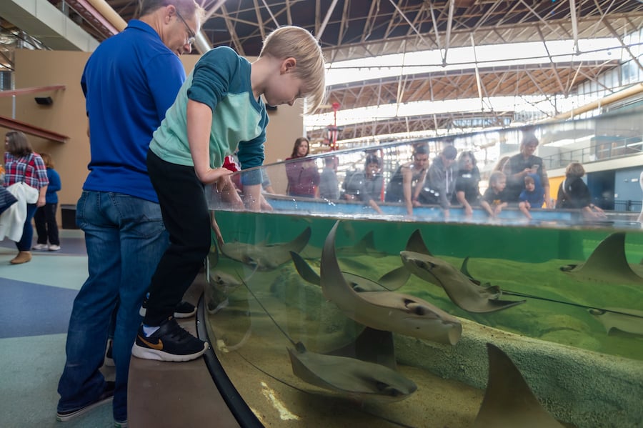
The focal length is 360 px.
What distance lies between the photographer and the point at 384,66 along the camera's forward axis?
1116 centimetres

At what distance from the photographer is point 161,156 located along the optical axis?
0.80 metres

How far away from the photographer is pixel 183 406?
1.98ft

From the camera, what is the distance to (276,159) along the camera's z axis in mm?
5594

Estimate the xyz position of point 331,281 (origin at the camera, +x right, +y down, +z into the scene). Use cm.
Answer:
(1, 10, 53)

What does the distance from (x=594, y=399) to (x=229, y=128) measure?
31.4 inches

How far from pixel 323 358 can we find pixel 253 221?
0.29 m

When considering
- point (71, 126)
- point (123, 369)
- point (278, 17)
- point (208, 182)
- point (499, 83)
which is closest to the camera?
point (208, 182)

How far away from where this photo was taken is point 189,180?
79cm

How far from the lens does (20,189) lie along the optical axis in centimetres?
292

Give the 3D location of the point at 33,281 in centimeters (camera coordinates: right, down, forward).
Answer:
(-183, 43, 231)

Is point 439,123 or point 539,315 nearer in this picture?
point 539,315

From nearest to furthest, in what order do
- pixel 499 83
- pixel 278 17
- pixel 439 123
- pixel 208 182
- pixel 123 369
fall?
pixel 208 182
pixel 123 369
pixel 278 17
pixel 499 83
pixel 439 123

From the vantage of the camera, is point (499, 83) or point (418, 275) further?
point (499, 83)

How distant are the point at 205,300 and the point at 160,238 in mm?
311

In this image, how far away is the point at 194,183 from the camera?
0.79 meters

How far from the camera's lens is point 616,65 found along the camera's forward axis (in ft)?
44.5

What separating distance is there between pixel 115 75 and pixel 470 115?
19.3 m

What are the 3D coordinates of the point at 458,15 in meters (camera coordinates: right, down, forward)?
(3.77, -5.47, 10.05)

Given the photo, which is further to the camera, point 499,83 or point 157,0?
point 499,83

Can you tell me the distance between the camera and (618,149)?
461 mm

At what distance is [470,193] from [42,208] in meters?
4.34

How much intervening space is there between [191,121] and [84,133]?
5936 millimetres
